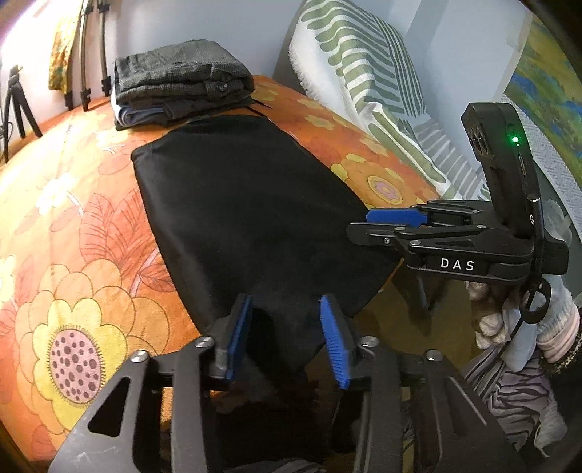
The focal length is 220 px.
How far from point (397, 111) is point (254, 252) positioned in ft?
2.46

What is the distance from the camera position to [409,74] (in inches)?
25.08

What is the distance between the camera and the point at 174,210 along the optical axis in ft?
0.50

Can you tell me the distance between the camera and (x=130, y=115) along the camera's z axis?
8.85 inches

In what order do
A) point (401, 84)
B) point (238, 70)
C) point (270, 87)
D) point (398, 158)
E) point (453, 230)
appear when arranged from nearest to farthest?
point (453, 230), point (238, 70), point (398, 158), point (270, 87), point (401, 84)

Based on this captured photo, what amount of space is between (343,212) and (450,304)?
31.60 inches

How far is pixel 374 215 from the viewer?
0.20m

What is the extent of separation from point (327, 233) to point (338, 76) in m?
0.55

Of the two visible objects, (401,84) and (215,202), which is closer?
(215,202)

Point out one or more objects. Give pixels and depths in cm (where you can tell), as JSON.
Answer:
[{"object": "green-striped white blanket", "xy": [363, 73], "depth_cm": 43.2}, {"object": "orange flowered bed sheet", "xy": [73, 218]}]

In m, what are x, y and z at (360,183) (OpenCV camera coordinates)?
(0.104, -0.082, 0.297)

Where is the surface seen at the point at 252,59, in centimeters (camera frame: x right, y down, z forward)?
(-11.1, -57.7, 53.1)

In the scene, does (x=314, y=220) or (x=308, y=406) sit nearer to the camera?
(x=308, y=406)

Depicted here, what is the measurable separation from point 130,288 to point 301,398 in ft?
0.47

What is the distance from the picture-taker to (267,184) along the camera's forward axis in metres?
0.18

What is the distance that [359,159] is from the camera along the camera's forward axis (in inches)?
13.70

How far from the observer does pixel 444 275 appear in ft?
0.35

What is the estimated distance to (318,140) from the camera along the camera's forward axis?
1.147ft
